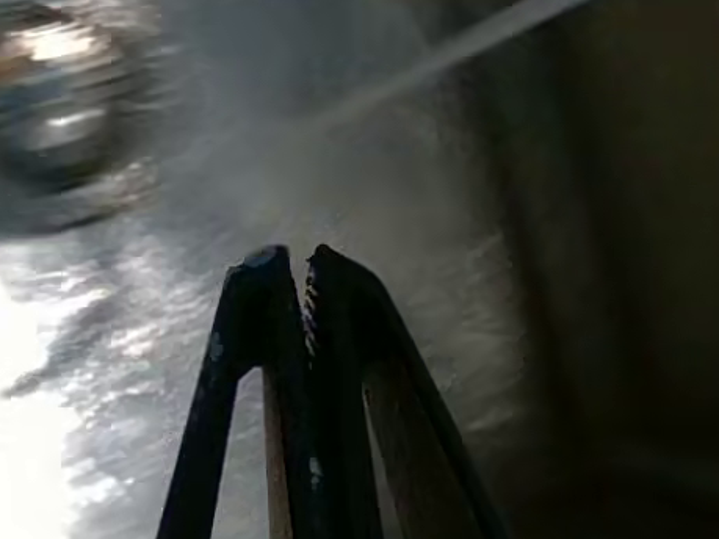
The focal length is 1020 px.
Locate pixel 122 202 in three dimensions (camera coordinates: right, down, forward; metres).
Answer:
(-0.108, -0.030, 0.448)

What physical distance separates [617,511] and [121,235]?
0.259 metres

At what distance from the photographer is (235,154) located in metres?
0.473

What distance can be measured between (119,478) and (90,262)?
9.7 centimetres

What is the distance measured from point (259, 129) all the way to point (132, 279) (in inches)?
3.68

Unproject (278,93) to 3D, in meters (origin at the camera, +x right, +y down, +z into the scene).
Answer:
(-0.041, -0.083, 0.485)

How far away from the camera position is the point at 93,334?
439 millimetres

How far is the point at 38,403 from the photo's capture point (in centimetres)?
42.5

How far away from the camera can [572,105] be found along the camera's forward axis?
1.610 ft

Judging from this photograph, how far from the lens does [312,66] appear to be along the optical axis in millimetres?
493

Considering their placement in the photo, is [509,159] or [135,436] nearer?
[135,436]

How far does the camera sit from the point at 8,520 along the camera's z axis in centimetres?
41.2

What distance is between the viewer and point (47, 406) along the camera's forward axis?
1.399ft

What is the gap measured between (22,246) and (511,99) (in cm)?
24.5

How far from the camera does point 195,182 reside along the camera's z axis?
0.464m

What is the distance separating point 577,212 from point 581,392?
88mm

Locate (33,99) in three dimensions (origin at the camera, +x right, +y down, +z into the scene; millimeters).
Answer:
(-143, -74, 431)

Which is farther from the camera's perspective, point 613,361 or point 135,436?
point 613,361

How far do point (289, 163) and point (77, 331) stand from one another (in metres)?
0.127

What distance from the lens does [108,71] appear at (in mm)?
447
